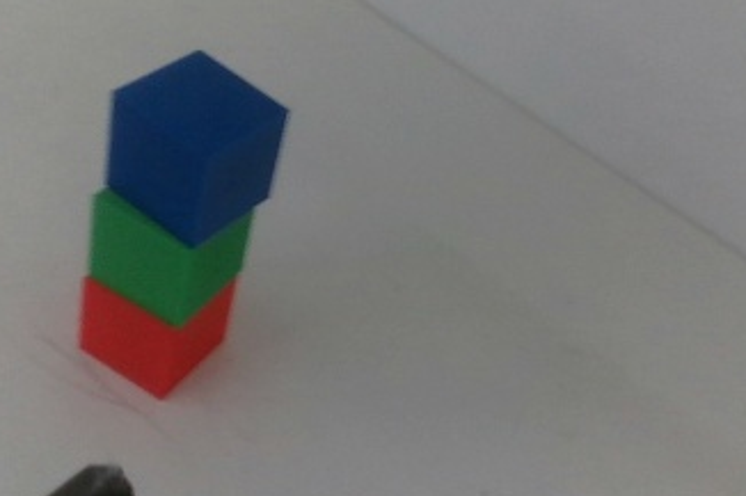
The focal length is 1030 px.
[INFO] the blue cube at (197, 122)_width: 7 centimeters
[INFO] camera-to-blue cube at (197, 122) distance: 40 centimeters
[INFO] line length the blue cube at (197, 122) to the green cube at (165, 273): 7 centimeters
